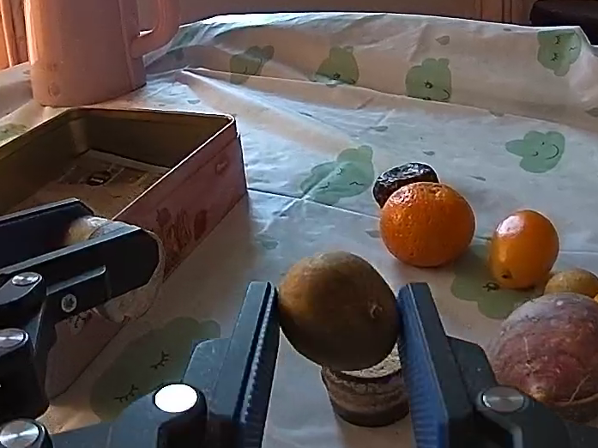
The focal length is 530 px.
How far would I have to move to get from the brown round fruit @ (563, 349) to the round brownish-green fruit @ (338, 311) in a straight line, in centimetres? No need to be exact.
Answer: 9 cm.
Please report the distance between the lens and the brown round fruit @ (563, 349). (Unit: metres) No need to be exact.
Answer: 0.15 m.
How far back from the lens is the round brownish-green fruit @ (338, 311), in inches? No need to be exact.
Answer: 4 in.
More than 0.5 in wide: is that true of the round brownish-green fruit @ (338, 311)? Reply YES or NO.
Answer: YES.
